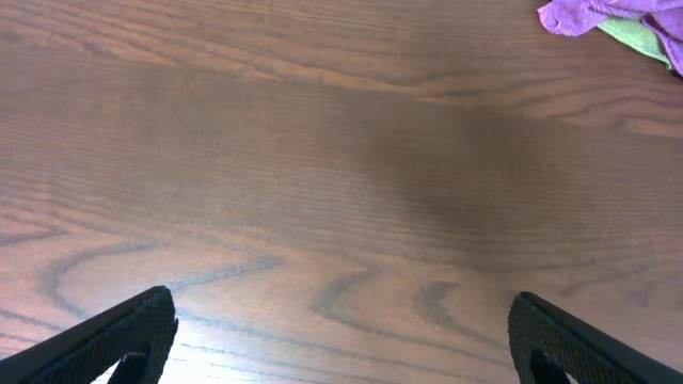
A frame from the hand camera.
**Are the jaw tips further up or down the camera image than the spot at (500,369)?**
In the camera image, the jaw tips appear further up.

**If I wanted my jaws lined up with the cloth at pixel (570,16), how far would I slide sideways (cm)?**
About 25.4 cm right, I think.

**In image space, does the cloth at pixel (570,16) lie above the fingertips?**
Yes.

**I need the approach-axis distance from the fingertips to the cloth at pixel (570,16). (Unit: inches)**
It's 14.0 in.

